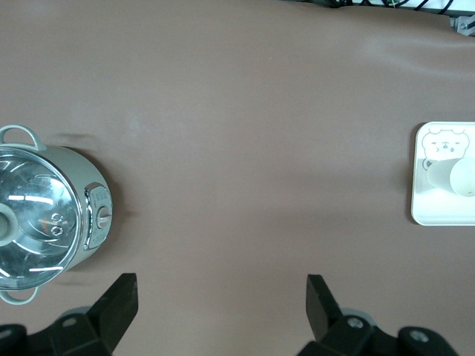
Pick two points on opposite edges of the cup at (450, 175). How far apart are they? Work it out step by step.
Actual size ≈ 6.3 cm
Edges: (450, 159), (450, 192)
Size in the image = 192 - 159 = 33 px
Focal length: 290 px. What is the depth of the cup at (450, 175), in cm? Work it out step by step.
Distance from the camera = focal length · actual size / size in the image = 290 · 6.3 / 33 = 55.4 cm
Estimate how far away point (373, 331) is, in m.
0.101
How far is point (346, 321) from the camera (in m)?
0.105
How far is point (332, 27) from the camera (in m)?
0.580
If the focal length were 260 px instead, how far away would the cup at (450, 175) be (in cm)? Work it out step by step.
Distance from the camera = focal length · actual size / size in the image = 260 · 6.3 / 33 = 49.6 cm
